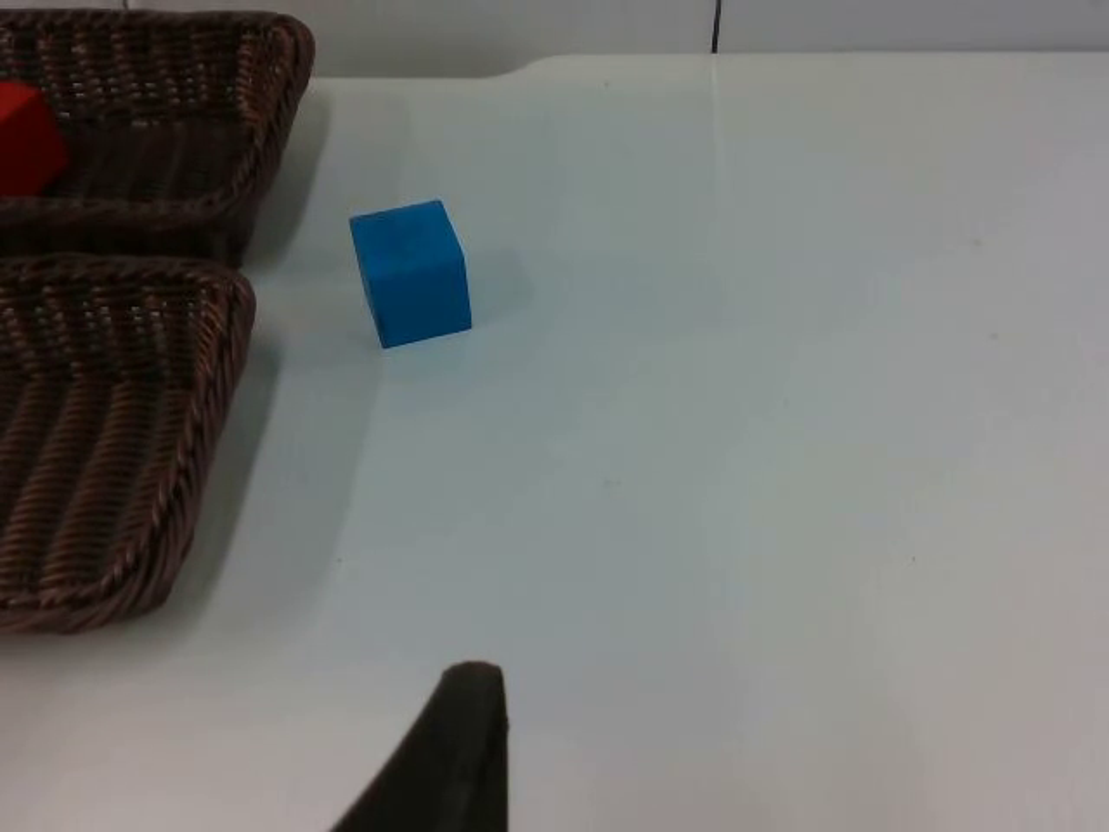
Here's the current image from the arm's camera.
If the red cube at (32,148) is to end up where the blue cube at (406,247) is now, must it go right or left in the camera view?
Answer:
right
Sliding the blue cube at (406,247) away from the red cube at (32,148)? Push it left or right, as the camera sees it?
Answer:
right
